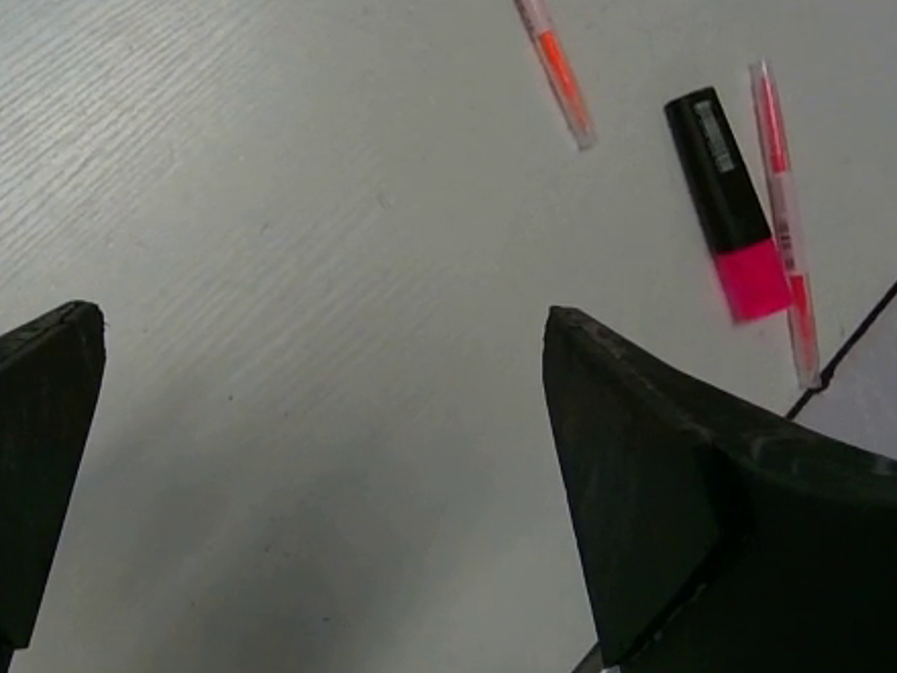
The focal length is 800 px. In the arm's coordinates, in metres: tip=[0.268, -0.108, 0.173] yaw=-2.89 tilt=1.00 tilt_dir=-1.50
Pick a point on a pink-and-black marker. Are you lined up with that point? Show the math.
Pink-and-black marker: at (745, 255)
Going straight down, the gripper lands at: (226, 314)
Gap right in the picture ≈ 0.226 m
Gap up in the picture ≈ 0.024 m
Picture right, in the arm's axes = (cos(yaw), sin(yaw)) = (cos(-2.89), sin(-2.89)) = (-0.969, -0.249)
Picture up, in the arm's axes = (-sin(yaw), cos(yaw)) = (0.249, -0.969)
Move = gap right × picture right + gap up × picture up = 0.226 × (-0.969, -0.249) + 0.024 × (0.249, -0.969) = (-0.213, -0.080) m
Goal = tip + move = (0.268, -0.108) + (-0.213, -0.080) = (0.055, -0.188) m
Length of the move = √((-0.213)² + (-0.080)²) = 0.228 m
Lined up (within 0.02 m)? 0.228 ≥ 0.02, so no
